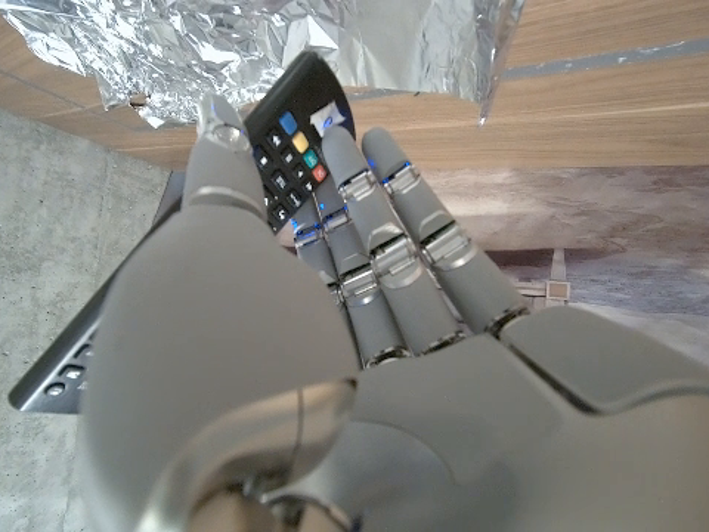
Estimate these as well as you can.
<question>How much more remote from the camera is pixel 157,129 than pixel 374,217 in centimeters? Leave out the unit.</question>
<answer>49.6</answer>
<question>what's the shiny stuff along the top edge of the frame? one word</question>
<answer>foil</answer>
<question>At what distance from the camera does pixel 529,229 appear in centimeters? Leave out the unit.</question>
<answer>54.6</answer>
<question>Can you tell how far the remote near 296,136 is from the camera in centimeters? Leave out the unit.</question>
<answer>13.1</answer>
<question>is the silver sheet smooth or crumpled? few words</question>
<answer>crumpled</answer>
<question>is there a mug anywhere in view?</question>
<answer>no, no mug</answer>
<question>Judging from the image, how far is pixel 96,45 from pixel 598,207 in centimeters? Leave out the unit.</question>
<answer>66.8</answer>
